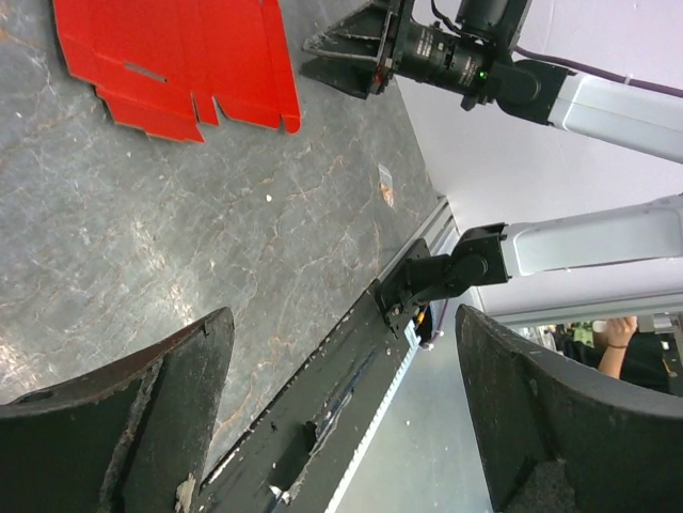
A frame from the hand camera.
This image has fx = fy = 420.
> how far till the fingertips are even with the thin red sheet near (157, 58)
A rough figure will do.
Close to 9 inches.
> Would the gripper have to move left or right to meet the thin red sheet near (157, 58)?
Left.
